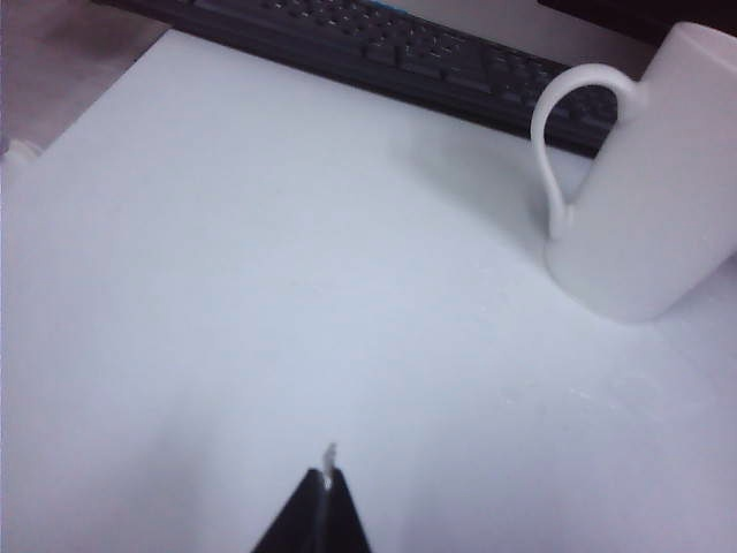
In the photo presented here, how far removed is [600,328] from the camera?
262 millimetres

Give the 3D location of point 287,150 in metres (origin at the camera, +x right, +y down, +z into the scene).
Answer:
(-0.050, -0.071, 0.290)

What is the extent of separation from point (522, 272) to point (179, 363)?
17.6cm

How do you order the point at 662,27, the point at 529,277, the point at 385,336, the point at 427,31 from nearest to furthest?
the point at 385,336 < the point at 529,277 < the point at 662,27 < the point at 427,31

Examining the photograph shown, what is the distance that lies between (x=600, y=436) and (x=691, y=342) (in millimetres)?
104

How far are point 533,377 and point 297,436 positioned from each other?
107 mm

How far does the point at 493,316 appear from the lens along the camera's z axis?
0.24 meters

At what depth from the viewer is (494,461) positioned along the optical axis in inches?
7.40

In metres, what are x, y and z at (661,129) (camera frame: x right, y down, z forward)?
(0.117, -0.061, 0.217)

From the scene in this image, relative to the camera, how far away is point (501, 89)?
15.05 inches

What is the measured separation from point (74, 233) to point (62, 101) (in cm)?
18.9

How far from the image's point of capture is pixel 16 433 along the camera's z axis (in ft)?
0.48

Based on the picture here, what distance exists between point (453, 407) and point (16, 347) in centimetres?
14.9

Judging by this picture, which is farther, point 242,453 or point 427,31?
point 427,31

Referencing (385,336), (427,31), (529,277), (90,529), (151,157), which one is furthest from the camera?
(427,31)

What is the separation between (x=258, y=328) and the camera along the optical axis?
0.649 feet

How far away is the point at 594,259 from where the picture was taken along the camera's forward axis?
257 millimetres

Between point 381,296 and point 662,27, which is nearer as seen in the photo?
point 381,296

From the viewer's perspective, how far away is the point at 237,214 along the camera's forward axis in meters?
0.24

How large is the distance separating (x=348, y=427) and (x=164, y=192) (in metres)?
0.14

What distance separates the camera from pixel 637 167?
22.9 cm

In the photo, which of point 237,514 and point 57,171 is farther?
point 57,171

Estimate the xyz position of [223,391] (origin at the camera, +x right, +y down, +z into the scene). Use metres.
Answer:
(-0.052, 0.038, 0.175)
